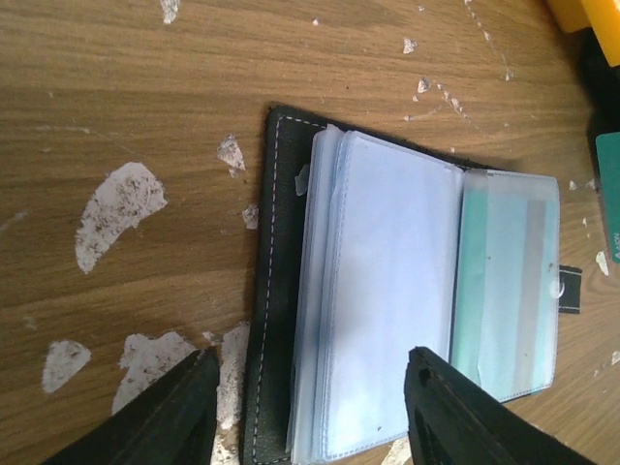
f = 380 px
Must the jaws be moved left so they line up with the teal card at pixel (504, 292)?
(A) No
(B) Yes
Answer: (A) No
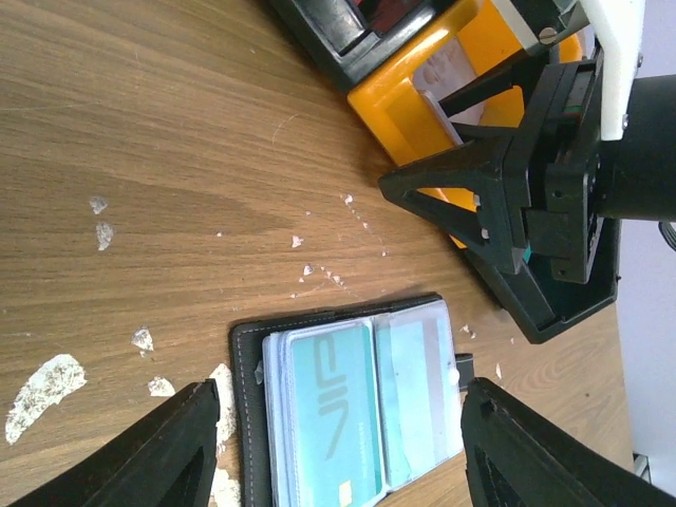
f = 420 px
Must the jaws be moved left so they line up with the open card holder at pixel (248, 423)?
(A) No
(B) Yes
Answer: (B) Yes
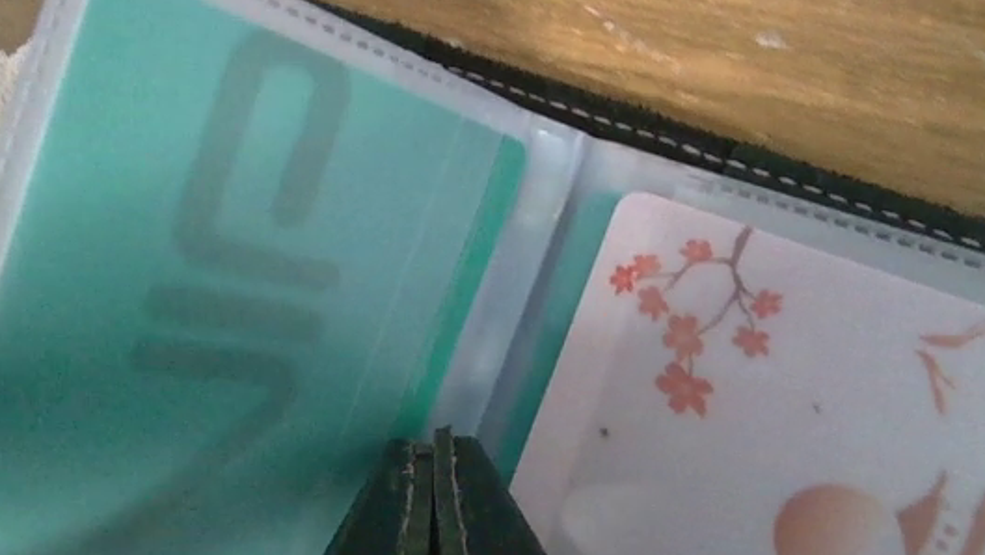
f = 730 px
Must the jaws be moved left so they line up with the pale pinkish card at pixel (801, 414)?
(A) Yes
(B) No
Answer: (B) No
